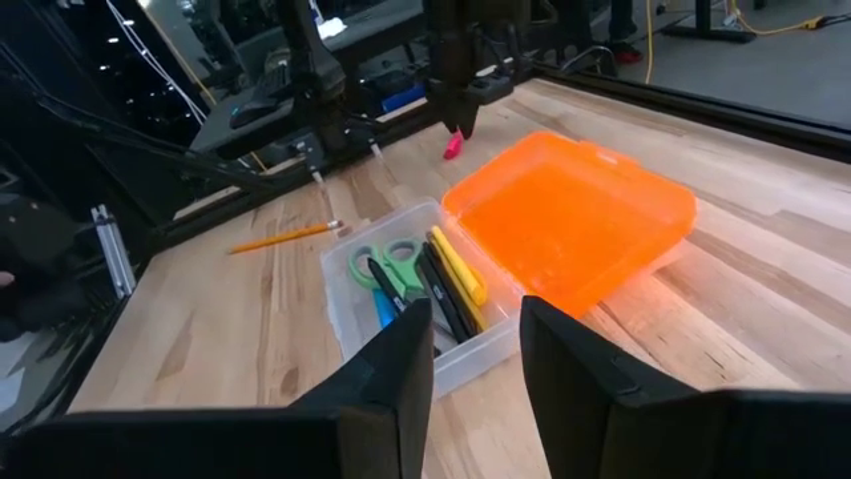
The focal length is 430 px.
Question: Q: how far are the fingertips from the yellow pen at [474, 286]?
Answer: Distance is 23.9 cm.

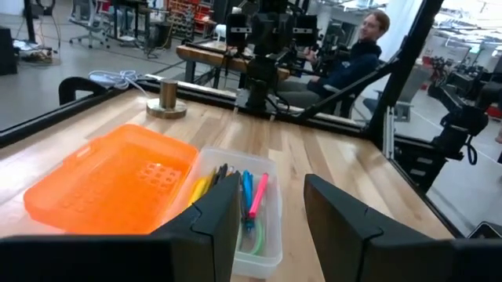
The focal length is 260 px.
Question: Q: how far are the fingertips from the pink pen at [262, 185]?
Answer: Distance is 29.5 cm.

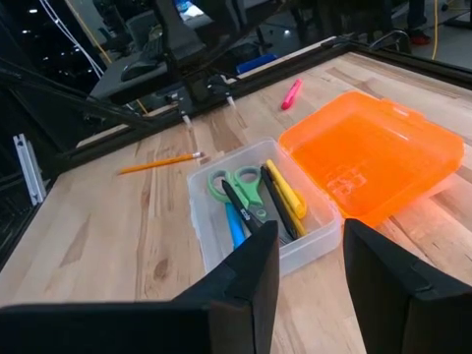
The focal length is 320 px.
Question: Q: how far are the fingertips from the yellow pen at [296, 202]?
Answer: Distance is 24.2 cm.

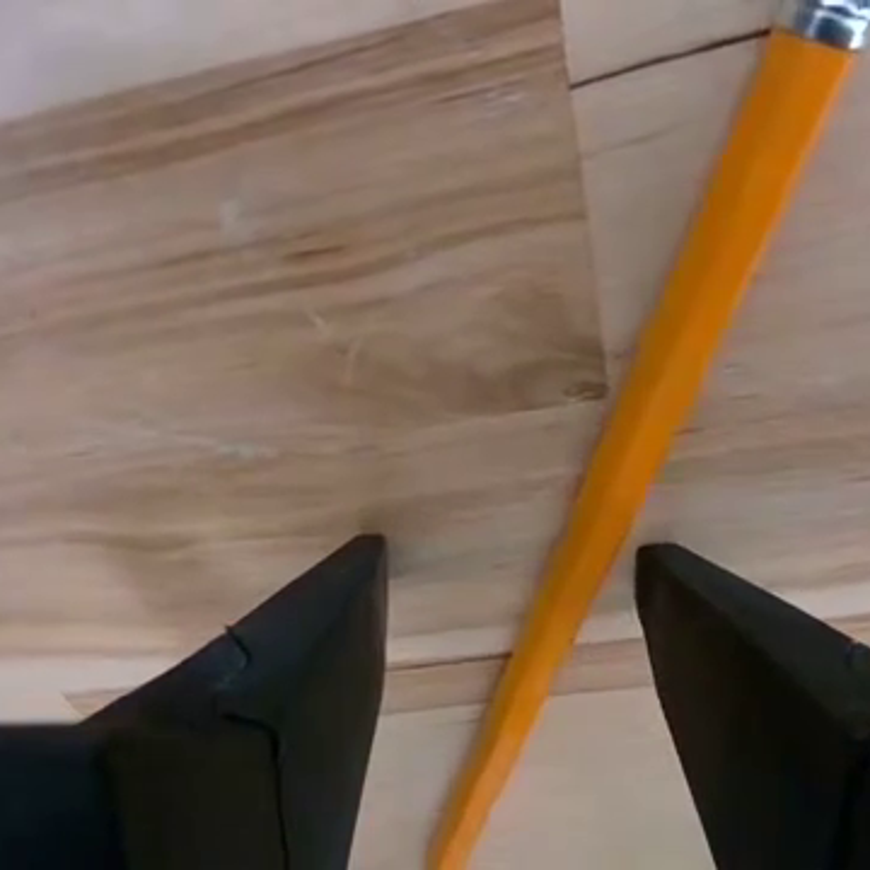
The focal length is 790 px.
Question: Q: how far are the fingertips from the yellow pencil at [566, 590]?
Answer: Distance is 0.8 cm.

